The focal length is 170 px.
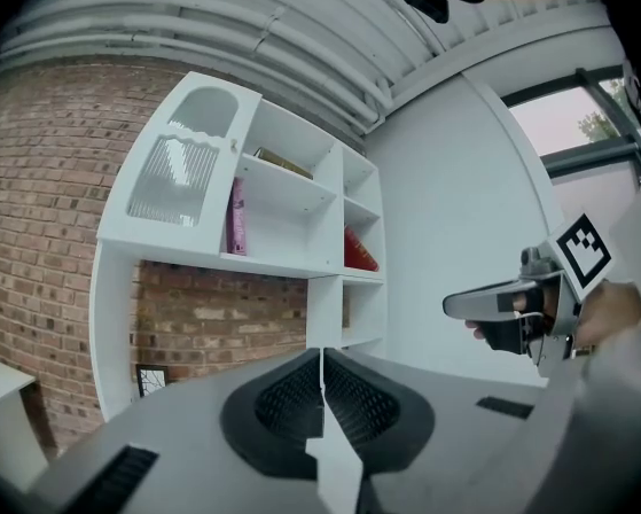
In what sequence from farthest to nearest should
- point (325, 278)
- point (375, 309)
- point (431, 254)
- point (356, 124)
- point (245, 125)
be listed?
point (356, 124)
point (431, 254)
point (375, 309)
point (325, 278)
point (245, 125)

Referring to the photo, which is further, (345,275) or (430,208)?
(430,208)

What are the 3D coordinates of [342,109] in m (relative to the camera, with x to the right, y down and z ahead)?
(0.163, -1.109, 1.086)

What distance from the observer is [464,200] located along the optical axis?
78.9 centimetres

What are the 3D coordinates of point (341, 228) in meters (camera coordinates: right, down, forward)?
(0.079, -0.108, 0.656)

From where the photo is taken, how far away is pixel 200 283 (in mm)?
585

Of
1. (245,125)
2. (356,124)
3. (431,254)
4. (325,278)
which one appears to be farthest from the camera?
(356,124)

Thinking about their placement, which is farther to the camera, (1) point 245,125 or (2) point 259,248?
(2) point 259,248

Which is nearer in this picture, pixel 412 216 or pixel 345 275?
pixel 345 275

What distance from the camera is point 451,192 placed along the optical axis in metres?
0.854

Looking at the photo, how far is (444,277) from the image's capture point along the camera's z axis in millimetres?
838

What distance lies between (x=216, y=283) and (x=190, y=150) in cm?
47.7

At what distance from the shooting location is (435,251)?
0.899 metres

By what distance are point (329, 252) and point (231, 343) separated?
0.545 metres

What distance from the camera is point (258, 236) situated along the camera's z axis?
0.701 metres

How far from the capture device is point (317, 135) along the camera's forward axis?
0.719 m

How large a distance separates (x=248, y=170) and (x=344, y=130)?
1.240 metres

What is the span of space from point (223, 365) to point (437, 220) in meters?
1.310

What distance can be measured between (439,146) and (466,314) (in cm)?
127.6

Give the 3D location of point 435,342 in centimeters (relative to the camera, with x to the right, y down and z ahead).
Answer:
(64.2, 47.0, 80.1)

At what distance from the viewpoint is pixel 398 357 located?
3.102ft

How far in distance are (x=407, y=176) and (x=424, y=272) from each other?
0.682m

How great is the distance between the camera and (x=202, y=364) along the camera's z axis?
52.6cm
